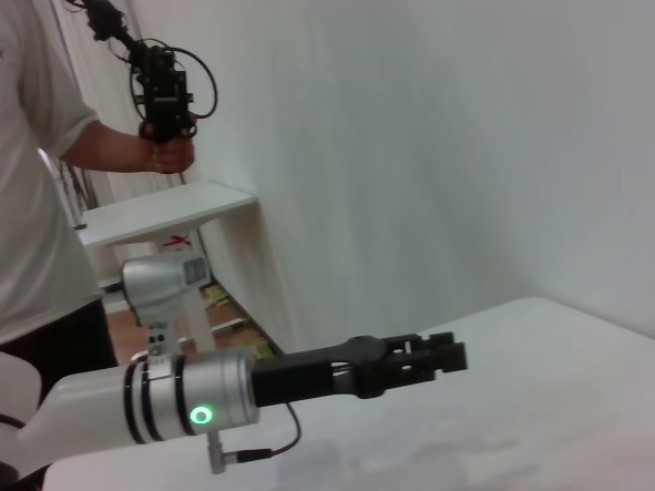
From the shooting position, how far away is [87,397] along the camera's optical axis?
17.46 inches

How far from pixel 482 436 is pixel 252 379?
0.241 m

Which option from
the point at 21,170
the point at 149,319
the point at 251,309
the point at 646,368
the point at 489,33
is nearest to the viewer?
the point at 149,319

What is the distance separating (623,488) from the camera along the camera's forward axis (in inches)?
18.83

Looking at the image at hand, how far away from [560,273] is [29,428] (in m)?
0.586

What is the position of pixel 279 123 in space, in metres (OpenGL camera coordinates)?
(-0.112, 0.287, -1.590)

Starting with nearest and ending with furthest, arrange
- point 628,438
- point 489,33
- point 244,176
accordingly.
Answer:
1. point 628,438
2. point 489,33
3. point 244,176

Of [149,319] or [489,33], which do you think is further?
[489,33]

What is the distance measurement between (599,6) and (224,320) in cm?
248.1

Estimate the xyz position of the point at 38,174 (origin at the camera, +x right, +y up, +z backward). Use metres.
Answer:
(-0.429, 0.105, -1.020)

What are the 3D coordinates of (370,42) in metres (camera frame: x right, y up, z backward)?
(0.068, 0.319, -1.061)

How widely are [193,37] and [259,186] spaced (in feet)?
1.879

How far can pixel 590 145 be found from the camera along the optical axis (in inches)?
27.19

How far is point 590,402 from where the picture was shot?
0.592 m

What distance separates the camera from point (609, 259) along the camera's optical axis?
711mm

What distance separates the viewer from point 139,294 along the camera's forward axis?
423 mm

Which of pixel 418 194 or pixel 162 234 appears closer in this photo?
pixel 418 194

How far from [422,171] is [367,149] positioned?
184mm

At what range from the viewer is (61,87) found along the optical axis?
1.051 metres

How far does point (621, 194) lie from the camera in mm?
670

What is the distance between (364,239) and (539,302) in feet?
1.729

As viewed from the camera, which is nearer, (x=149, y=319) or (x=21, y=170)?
(x=149, y=319)

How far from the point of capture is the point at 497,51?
2.575 ft
